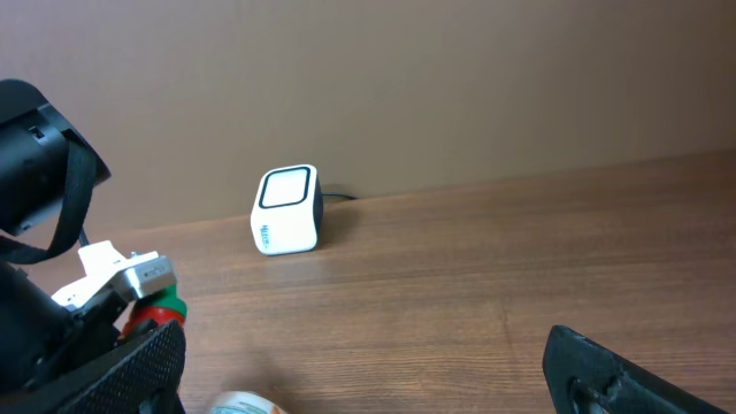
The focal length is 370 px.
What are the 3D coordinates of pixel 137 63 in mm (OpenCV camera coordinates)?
(-354, -221, 577)

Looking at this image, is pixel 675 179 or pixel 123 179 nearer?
pixel 675 179

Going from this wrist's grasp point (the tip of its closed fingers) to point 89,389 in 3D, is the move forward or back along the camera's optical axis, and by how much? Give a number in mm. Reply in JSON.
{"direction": "back", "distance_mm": 32}

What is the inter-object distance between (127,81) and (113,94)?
0.038m

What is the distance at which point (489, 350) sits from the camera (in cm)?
31.4

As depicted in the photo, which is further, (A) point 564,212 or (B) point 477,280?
(A) point 564,212

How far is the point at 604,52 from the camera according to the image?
0.518m

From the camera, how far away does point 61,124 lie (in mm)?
197

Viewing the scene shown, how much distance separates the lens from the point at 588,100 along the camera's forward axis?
549 mm

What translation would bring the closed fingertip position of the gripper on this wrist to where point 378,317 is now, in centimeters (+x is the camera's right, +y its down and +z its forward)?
(1.5, 7.8, 27.9)

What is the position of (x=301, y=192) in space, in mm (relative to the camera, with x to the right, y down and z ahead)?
(-88, -18, 527)

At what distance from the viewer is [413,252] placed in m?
0.468

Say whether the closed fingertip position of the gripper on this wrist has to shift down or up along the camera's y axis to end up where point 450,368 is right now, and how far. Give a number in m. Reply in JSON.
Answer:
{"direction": "down", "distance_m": 0.099}

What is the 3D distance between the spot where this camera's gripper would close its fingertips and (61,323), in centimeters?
19.6

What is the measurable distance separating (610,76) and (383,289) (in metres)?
0.449

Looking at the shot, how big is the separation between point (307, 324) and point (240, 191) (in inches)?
14.02

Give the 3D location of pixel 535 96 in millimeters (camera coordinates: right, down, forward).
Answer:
(254, -163, 552)

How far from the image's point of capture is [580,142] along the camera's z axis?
0.577m

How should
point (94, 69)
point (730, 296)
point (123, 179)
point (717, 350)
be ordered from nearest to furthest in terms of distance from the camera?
point (717, 350), point (730, 296), point (94, 69), point (123, 179)

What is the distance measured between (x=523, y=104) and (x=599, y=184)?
160mm

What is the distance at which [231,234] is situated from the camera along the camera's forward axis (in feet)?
2.022

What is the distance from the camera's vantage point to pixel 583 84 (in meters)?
0.539

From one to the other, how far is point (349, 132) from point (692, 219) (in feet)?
1.504

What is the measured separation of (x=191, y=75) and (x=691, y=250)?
685mm

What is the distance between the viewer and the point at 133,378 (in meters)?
0.075

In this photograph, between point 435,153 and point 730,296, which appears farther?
point 435,153

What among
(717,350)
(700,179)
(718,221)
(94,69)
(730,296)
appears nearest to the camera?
(717,350)
